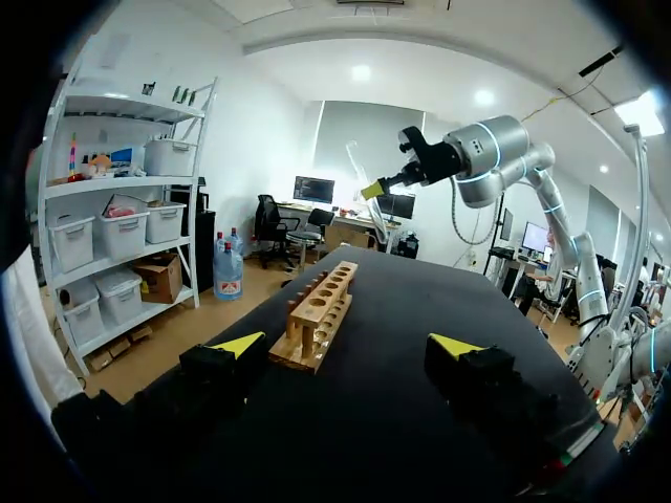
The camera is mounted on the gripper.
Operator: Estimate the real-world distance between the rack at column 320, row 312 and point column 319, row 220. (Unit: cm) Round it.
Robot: Estimated: 180 cm.
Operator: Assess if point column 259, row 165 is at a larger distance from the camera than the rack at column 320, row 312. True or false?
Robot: true
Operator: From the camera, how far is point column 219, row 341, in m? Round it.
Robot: That's 0.26 m.
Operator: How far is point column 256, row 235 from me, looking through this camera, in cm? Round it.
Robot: Approximately 249 cm.
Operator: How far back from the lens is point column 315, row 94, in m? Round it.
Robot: The camera is 2.44 m from point column 315, row 94.
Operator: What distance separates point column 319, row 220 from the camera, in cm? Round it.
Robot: 200 cm or so.
